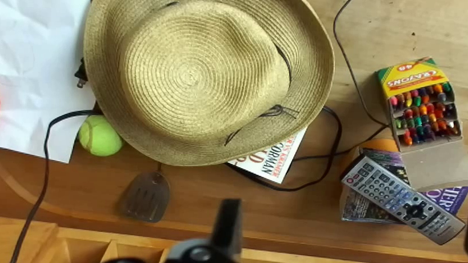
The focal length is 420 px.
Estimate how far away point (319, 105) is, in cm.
57.4
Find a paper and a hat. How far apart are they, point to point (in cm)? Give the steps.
Paper: at (18, 1), depth ≈ 53.1 cm
Hat: at (208, 52), depth ≈ 47.7 cm
Gap across the image ≈ 26.2 cm
Depth gap = 53.1 − 47.7 = 5.4 cm
Total distance = √(gap across the image² + depth gap²) = √(26.2² + 5.4²) = 26.8 cm
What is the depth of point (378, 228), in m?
0.74
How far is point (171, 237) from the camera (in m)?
0.73
